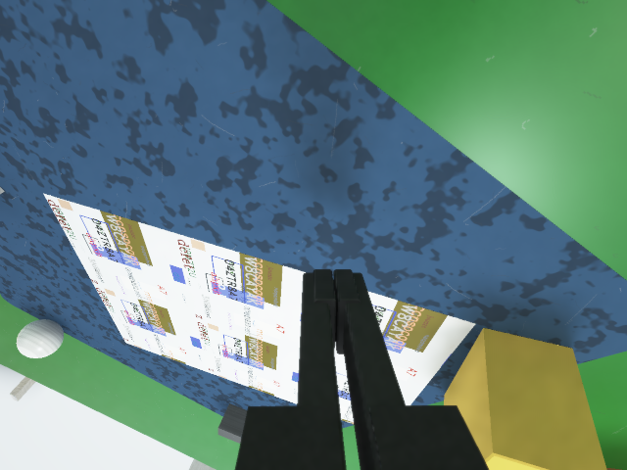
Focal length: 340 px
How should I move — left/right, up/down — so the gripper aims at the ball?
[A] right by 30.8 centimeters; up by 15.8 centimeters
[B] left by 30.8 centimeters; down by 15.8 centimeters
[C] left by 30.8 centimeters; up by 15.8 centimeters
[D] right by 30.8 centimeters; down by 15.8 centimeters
[B] left by 30.8 centimeters; down by 15.8 centimeters
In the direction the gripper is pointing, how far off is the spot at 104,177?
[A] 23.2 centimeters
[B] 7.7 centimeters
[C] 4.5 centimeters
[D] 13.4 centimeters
[B] 7.7 centimeters
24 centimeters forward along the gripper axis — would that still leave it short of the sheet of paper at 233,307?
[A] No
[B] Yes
[A] No
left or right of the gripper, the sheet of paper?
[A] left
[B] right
[A] left
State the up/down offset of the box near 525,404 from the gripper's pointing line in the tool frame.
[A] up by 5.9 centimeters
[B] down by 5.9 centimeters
[B] down by 5.9 centimeters
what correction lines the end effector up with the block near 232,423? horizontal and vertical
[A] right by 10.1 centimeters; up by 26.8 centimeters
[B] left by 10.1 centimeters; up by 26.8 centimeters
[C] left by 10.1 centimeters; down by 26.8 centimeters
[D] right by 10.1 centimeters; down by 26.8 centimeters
[C] left by 10.1 centimeters; down by 26.8 centimeters
